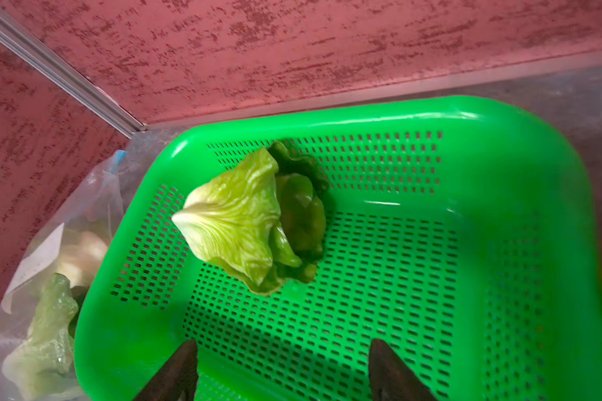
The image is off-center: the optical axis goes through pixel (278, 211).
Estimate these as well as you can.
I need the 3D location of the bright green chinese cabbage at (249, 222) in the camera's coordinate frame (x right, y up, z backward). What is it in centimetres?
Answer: (-2.3, -1.2, -22.2)
